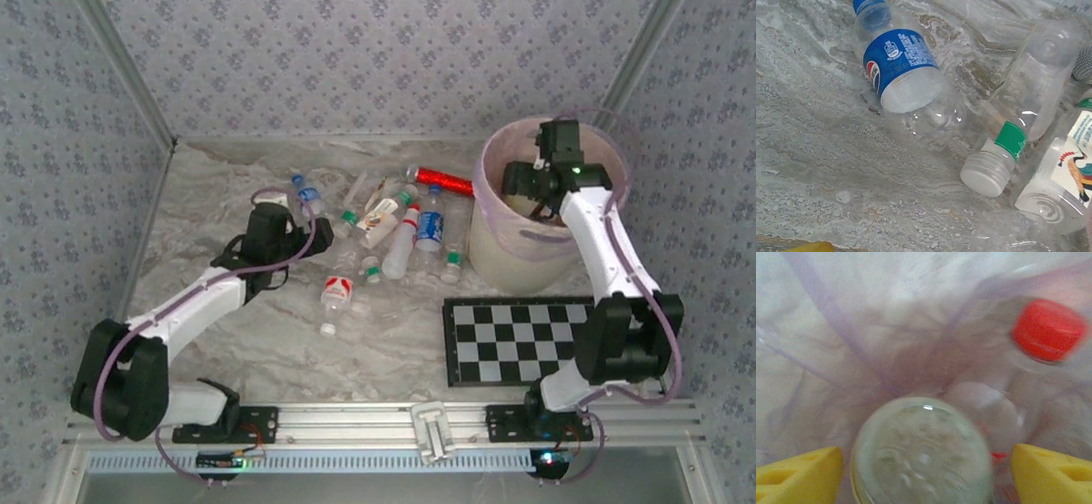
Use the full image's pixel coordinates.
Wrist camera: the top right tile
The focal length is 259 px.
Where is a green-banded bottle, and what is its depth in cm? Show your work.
Position in the image: (1014, 126)
Edge pixels: (995, 90), (1050, 124)
Span in pixels = √((1050 - 995)² + (124 - 90)²) = 65 px
Real span ≈ 6.1 cm
Distance = focal length · real span / span in pixels = 259 · 6.1 / 65 = 24.3 cm
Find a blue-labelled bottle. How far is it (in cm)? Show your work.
Position in the image: (903, 69)
Edge pixels: (871, 81), (931, 54)
Span in pixels = √((931 - 871)² + (81 - 54)²) = 66 px
Real span ≈ 5.3 cm
Distance = focal length · real span / span in pixels = 259 · 5.3 / 66 = 20.8 cm
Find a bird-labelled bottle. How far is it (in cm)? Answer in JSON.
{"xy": [1073, 161], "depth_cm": 22.1}
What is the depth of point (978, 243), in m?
0.23
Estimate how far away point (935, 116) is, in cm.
19.0
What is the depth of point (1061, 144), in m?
0.23
